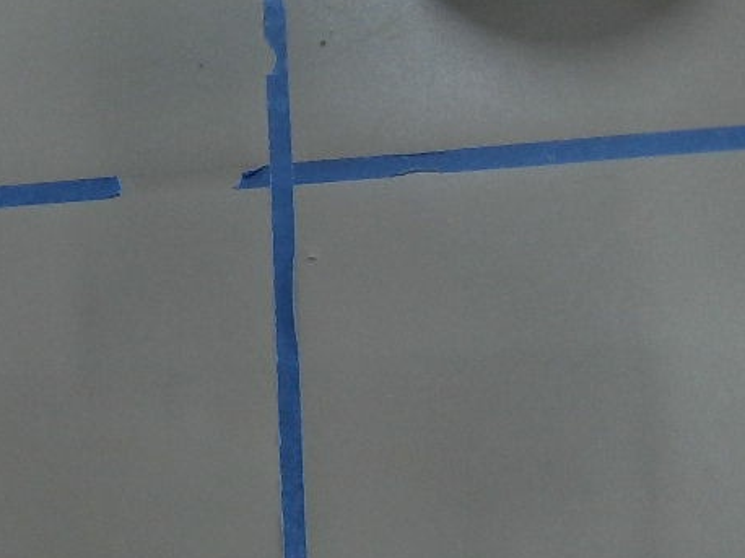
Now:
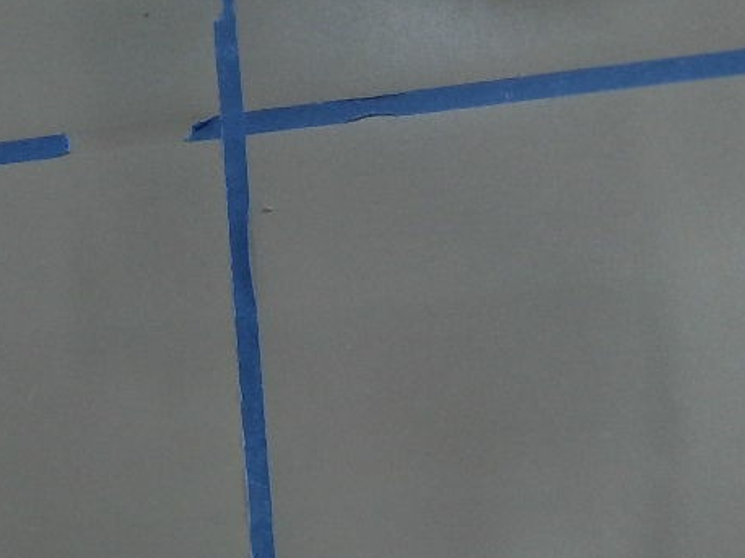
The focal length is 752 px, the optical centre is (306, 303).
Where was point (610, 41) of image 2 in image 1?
[651, 110]
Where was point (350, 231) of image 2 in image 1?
[393, 282]
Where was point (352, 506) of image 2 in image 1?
[386, 555]
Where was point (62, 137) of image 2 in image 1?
[114, 180]
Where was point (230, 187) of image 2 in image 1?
[276, 235]
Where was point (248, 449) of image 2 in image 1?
[284, 494]
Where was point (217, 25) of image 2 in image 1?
[269, 78]
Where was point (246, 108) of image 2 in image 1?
[295, 159]
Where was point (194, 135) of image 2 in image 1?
[243, 183]
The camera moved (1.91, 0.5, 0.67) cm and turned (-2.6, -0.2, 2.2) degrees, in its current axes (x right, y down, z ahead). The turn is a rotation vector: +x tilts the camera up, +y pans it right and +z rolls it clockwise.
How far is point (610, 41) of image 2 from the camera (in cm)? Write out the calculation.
In image 1: (651, 110)
Lens distortion: small
Without the rotation = (651, 110) rotated by (2.6, 0.2, -2.2) degrees = (650, 59)
Parallax in x = 650 - 610 = 40 px
Pixels from centre = 650 - 306 = 344 px
Depth = (focal length * move right - pixels from centre * move ahead) / parallax = (752 * 1.91 - 344 * 0.67) / 40 = (1436.32 - 230.48) / 40 = 1205.84 / 40 = 30.1 cm
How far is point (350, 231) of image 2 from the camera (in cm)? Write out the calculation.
In image 1: (393, 282)
Lens distortion: small
Without the rotation = (393, 282) rotated by (2.6, 0.2, -2.2) degrees = (394, 244)
Parallax in x = 394 - 350 = 44 px
Pixels from centre = 394 - 306 = 88 px
Depth = (focal length * move right - pixels from centre * move ahead) / parallax = (752 * 1.91 - 88 * 0.67) / 44 = (1436.32 - 58.96) / 44 = 1377.36 / 44 = 31.3 cm
